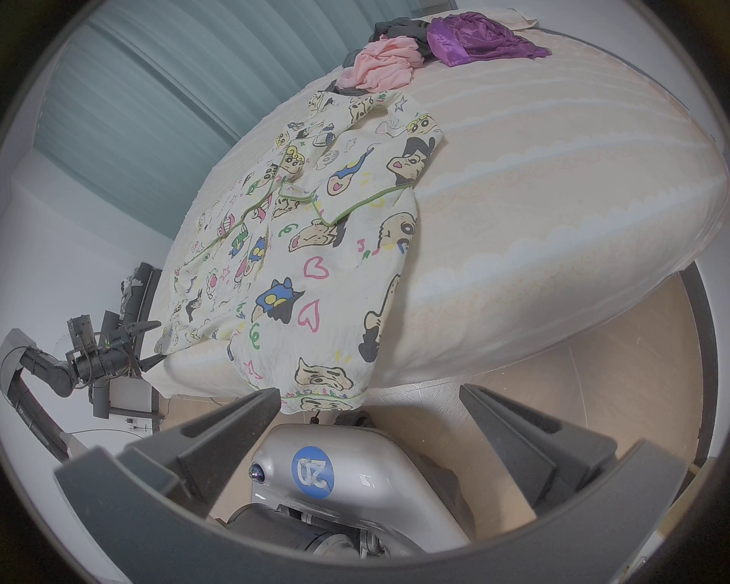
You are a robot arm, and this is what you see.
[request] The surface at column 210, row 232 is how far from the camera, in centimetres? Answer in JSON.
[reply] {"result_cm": 36.1}
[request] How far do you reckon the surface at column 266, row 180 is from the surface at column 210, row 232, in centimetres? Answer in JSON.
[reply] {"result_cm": 21.8}
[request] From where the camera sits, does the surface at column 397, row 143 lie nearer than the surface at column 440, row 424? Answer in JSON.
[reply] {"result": true}
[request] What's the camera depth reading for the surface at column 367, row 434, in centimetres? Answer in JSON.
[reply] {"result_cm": 29.4}
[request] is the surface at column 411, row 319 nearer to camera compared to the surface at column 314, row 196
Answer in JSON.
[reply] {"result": true}
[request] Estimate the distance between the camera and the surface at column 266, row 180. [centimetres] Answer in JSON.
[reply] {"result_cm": 26.3}
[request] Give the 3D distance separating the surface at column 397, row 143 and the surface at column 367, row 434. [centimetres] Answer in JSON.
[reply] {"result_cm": 40.1}
